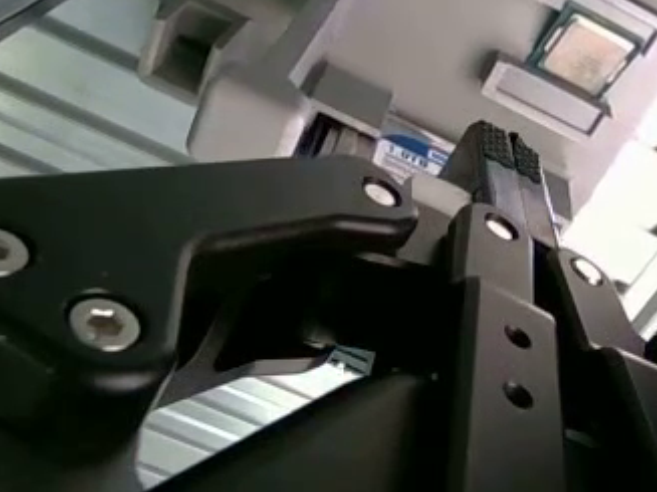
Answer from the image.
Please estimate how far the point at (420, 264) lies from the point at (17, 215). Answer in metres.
About 0.054 m, straight-line.
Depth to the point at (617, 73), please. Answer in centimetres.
The depth is 33.0 cm.
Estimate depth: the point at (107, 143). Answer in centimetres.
It's roughly 42.1 cm from the lens.
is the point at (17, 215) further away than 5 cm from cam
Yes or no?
Yes.
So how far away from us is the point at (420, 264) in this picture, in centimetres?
About 11.5 cm from the camera.
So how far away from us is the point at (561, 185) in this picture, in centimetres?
Its depth is about 36.4 cm.
